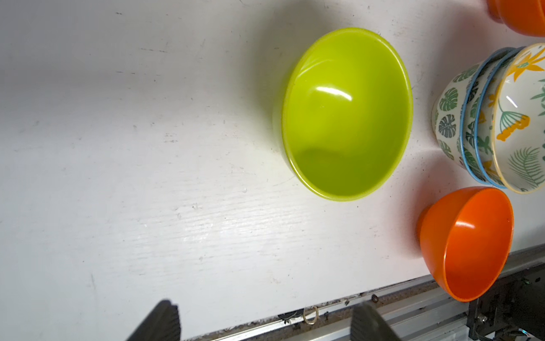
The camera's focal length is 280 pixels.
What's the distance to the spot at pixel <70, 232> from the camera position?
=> The spot at pixel <70, 232> is at a depth of 18.8 centimeters.
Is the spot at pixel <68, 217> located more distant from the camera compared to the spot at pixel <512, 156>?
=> No
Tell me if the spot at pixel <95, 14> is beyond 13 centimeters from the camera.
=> Yes
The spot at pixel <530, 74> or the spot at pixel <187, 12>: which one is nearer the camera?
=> Looking at the spot at pixel <530, 74> and the spot at pixel <187, 12>, the camera sits closer to the spot at pixel <187, 12>.
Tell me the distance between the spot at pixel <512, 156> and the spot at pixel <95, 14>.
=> The spot at pixel <95, 14> lies at a distance from the spot at pixel <512, 156> of about 38.2 centimeters.
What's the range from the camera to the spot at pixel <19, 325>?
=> The camera is separated from the spot at pixel <19, 325> by 18.6 centimeters.
